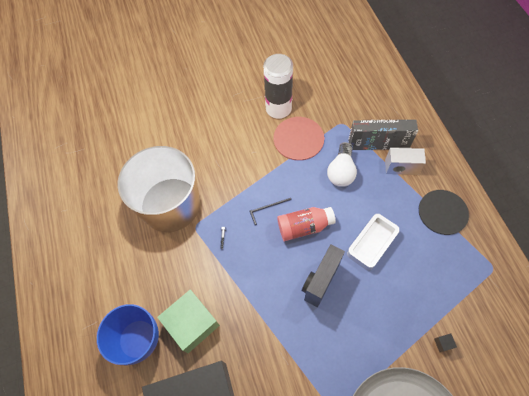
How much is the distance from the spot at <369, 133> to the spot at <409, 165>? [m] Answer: 0.093
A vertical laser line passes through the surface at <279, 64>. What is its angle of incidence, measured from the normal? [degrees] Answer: 0
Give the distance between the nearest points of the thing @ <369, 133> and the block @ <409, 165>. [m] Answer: 0.022
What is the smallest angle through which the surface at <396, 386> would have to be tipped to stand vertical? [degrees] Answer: 90
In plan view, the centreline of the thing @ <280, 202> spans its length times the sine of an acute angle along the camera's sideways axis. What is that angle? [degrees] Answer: 76
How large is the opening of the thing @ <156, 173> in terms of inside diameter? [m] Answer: 0.122
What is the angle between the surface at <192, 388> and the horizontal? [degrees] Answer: 0
